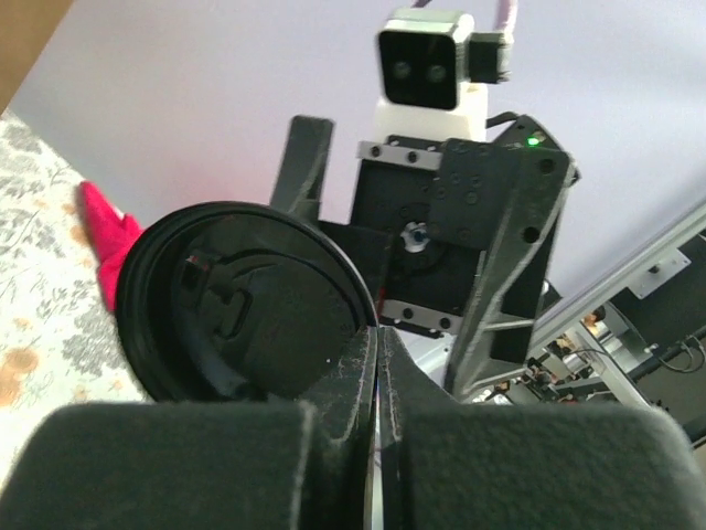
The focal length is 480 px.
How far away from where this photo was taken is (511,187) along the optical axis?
217 mm

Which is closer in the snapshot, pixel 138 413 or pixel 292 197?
pixel 138 413

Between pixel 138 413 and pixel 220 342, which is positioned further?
pixel 220 342

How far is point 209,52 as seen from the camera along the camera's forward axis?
30.71 inches

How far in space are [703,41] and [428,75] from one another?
698mm

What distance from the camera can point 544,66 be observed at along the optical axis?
71.3 centimetres

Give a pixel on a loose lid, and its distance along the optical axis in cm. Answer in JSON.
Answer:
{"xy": [247, 305], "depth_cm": 17.4}

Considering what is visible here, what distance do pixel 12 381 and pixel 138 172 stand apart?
46.4 cm

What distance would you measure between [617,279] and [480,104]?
26.20 inches

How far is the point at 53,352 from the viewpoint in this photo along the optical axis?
54.0cm

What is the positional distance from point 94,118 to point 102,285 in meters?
0.344

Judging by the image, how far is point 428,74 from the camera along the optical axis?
0.235 metres

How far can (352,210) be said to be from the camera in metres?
0.263

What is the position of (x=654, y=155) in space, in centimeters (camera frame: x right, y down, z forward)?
(48.7, -17.8, 73.0)

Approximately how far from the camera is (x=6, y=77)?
1.760 ft

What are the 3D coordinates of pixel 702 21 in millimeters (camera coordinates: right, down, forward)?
(518, -362, 665)

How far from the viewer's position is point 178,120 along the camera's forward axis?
821 mm

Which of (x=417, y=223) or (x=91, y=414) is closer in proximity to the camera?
(x=91, y=414)
